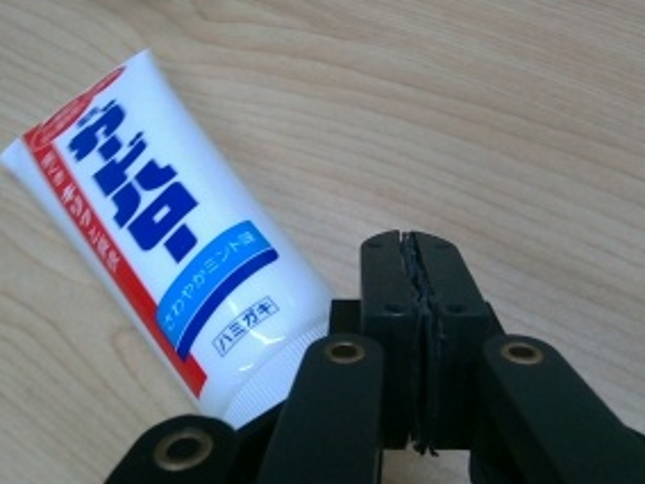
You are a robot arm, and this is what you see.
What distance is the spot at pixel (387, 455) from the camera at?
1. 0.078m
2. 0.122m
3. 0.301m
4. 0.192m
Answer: 2
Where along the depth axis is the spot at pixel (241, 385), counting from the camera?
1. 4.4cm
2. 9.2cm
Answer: 2
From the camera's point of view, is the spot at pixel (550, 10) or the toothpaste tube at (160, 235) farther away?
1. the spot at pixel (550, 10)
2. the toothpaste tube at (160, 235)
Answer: 1
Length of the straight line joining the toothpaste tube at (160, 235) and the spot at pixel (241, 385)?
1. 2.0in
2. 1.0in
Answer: 1
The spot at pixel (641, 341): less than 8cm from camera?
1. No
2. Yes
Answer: 1
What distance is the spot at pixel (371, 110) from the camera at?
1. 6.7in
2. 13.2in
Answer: 1
